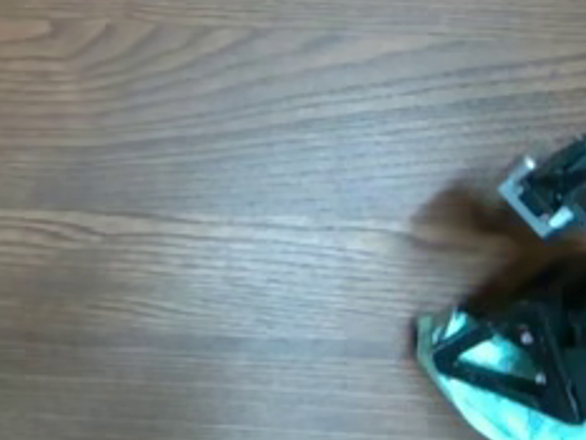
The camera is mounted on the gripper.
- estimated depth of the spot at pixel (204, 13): 51.3 cm
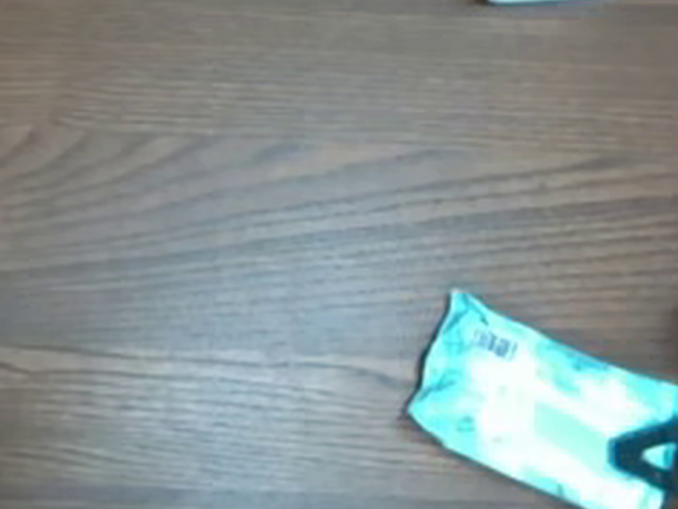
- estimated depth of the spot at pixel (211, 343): 49.9 cm
